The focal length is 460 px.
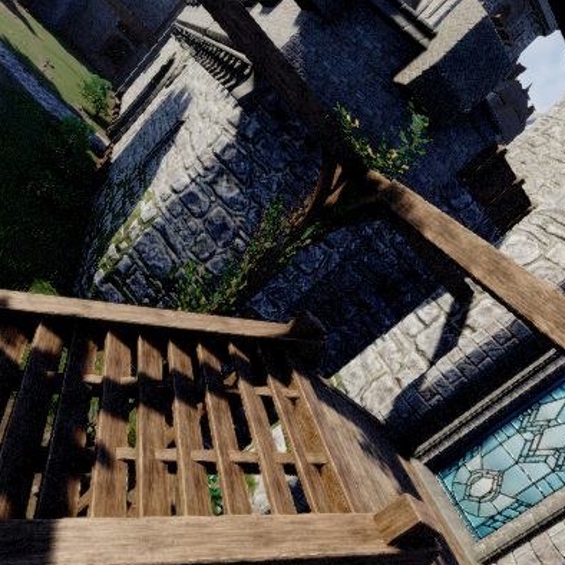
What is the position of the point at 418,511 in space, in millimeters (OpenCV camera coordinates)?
(1156, 1975, 3990)

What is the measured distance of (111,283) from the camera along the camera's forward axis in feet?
41.1

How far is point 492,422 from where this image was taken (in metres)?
7.47

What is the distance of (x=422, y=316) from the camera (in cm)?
951

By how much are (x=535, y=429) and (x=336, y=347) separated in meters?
6.40

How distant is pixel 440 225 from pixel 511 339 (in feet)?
10.6

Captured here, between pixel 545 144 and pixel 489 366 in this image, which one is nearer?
pixel 489 366

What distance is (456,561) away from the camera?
234 inches

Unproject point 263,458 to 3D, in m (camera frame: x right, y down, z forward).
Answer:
(-0.20, 1.76, 4.52)

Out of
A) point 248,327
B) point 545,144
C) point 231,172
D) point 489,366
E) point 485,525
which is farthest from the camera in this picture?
point 545,144

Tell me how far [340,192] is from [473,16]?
201 inches

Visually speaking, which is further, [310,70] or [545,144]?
[545,144]

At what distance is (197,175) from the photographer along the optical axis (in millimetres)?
11909

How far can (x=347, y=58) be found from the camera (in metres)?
10.5

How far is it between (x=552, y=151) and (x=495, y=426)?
10310 mm

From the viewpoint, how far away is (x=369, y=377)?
945 cm

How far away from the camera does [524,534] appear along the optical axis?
20.1 feet

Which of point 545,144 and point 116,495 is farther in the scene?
point 545,144

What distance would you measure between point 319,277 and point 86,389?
27.2 ft

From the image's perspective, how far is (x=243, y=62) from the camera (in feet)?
42.8

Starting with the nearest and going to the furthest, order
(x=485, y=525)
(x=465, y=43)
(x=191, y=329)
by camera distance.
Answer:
(x=191, y=329) < (x=485, y=525) < (x=465, y=43)

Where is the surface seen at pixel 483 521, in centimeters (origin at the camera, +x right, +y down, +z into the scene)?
(290, 348, 679)

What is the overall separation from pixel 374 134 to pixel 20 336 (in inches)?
321
